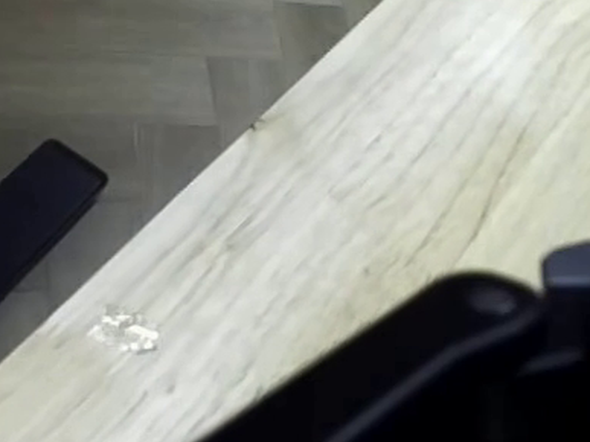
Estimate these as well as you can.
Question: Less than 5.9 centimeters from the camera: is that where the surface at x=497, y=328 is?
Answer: No

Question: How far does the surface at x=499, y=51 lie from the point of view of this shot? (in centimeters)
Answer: Roughly 45.9 centimeters

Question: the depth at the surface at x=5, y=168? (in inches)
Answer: Roughly 44.9 inches

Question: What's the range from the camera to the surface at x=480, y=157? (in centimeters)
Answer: Roughly 42.7 centimeters

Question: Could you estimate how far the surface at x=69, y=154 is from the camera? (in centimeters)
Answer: Roughly 113.7 centimeters

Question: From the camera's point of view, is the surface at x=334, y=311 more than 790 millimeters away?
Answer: No

